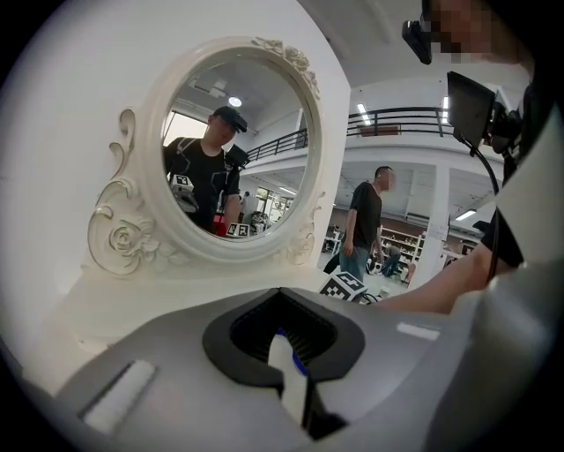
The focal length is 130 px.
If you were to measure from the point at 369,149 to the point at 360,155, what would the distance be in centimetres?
20.4

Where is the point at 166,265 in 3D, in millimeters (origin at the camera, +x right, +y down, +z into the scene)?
(-234, 87, 223)

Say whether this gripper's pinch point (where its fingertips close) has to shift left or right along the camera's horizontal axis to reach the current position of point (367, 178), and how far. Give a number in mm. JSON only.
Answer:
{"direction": "right", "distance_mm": 2401}

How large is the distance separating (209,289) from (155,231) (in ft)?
0.563

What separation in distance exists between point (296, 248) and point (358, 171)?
329.4 centimetres

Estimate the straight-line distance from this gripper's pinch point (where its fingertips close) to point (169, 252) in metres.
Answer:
0.258

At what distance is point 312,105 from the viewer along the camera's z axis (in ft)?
1.251

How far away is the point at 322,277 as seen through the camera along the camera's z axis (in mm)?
479

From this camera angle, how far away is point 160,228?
20.2 cm

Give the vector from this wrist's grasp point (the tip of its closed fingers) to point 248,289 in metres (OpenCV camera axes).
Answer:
(-0.088, 0.115, 0.207)

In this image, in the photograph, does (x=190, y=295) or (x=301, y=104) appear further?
(x=301, y=104)

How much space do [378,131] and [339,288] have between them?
3.299m

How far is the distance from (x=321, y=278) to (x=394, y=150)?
261.8 cm

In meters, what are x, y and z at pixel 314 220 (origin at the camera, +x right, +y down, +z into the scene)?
(0.136, -0.013, 0.508)

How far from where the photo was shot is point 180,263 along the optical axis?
242 mm

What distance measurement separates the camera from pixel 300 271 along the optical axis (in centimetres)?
50.4

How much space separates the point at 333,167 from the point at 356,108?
339.5 cm

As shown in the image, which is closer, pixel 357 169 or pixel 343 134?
pixel 343 134

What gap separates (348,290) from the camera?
21.1 centimetres

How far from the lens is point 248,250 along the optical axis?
33.9cm

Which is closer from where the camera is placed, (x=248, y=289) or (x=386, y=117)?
(x=248, y=289)

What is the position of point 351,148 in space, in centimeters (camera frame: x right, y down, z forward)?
(146.1, -152.0, 230.8)

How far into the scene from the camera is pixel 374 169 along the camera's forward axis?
7.811 feet

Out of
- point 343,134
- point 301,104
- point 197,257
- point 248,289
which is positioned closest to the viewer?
point 197,257

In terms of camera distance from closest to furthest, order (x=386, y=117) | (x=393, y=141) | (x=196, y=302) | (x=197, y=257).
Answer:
1. (x=196, y=302)
2. (x=197, y=257)
3. (x=393, y=141)
4. (x=386, y=117)

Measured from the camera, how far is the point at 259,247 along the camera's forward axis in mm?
359

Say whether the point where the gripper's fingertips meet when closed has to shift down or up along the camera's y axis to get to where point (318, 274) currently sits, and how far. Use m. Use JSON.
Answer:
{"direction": "down", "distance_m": 0.152}
